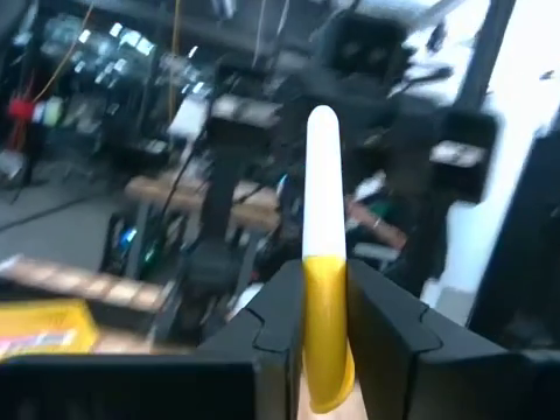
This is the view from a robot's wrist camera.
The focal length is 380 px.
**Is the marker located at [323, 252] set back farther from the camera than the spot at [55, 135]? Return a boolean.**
False

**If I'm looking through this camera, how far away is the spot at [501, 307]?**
2.61 m

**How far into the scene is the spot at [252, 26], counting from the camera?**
4.06 m

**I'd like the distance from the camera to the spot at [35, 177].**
4.23 m

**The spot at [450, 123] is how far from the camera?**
0.24 m

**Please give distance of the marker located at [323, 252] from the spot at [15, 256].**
3.24 m

